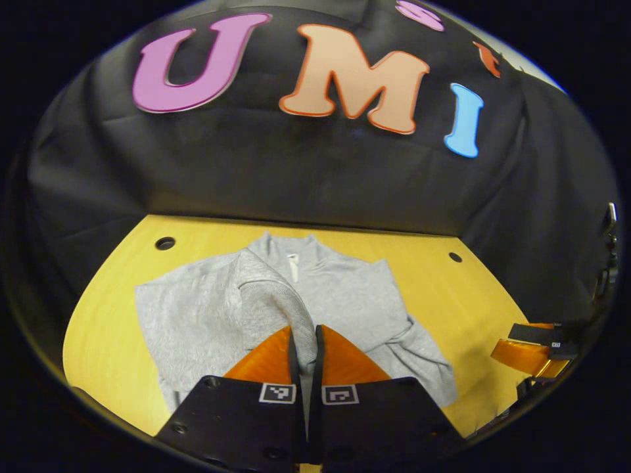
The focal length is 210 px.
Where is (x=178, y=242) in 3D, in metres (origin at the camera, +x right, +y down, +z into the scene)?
(-0.299, 0.014, 0.391)

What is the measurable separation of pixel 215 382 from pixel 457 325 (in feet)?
1.43

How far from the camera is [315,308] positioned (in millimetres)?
305

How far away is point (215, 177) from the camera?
403 millimetres

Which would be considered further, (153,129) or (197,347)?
(153,129)

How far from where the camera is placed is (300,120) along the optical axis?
1.129 feet

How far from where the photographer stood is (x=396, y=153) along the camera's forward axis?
38.4cm

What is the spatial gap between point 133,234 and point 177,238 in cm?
13.4

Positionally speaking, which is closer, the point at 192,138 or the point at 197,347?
the point at 197,347

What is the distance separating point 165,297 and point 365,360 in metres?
0.30

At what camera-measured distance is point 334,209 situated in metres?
0.47

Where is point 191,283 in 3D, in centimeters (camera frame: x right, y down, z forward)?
(-19.4, 8.3, 28.1)

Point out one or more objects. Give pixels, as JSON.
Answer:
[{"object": "grey zip-neck sweatshirt", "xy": [199, 315]}, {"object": "yellow table", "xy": [100, 328]}]

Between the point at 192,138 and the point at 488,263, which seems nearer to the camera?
the point at 192,138

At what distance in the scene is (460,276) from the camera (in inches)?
18.15

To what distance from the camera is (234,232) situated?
18.20 inches

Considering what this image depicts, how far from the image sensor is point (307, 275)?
36.4cm

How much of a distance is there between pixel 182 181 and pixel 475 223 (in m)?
0.85
